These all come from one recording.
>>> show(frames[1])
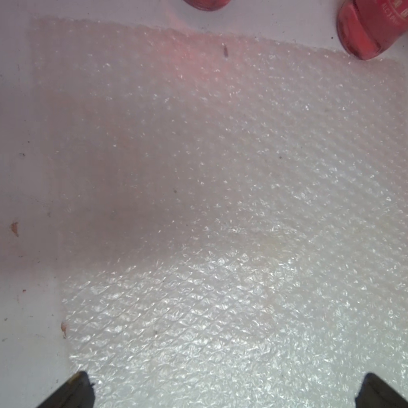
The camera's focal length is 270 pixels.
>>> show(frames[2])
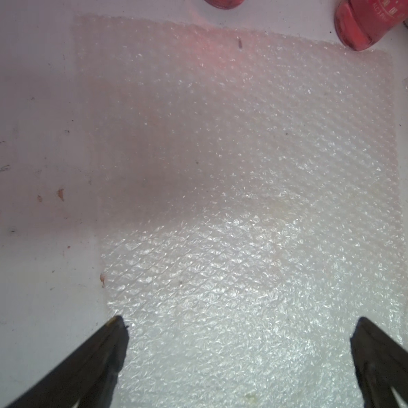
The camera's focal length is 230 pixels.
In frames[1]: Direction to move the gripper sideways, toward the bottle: right.
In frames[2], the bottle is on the right.
